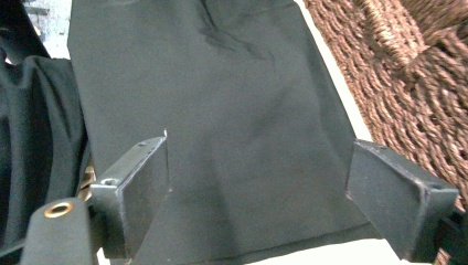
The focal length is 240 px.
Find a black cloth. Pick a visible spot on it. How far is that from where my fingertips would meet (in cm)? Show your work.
Where the fingertips would meet: pixel (252, 150), depth ~ 11.2 cm
Black cloth: pixel (203, 70), depth ~ 19.8 cm
Forward = object depth - fingertip depth = 19.8 - 11.2 = 8.6 cm
Right of the fingertips ~ -3.3 cm
Down from the fingertips ~ -6.0 cm
Straight-line distance = sqrt(forward**2 + right**2 + down**2) = sqrt(8.6**2 + (-3.3)**2 + (-6.0)**2) = 11.0 cm
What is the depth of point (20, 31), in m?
0.374
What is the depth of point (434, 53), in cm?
14.5
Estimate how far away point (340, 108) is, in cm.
20.4
